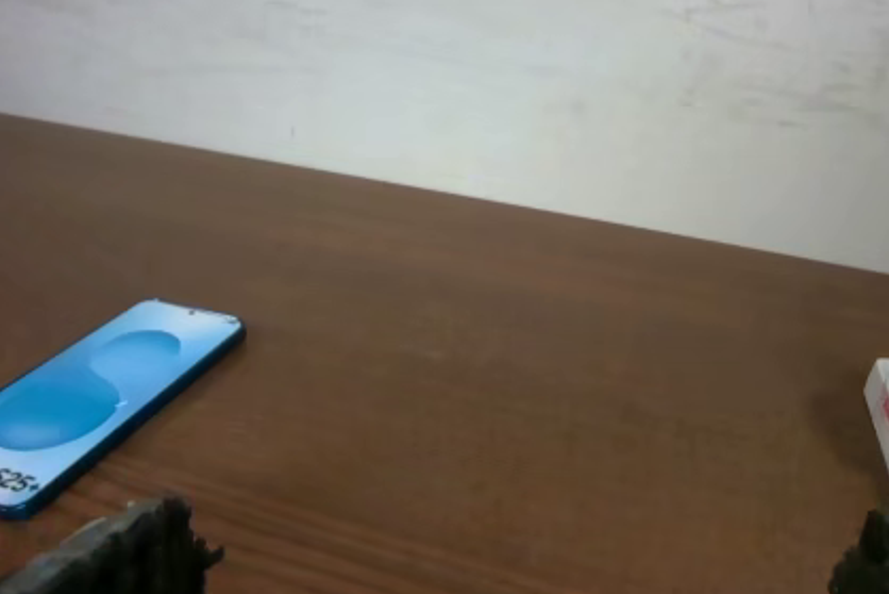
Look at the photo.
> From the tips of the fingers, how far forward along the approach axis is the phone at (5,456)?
172 millimeters
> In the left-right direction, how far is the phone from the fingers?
235 millimeters to the left
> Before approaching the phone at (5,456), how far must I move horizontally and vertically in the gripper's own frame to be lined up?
235 millimeters to the left / 126 millimeters down
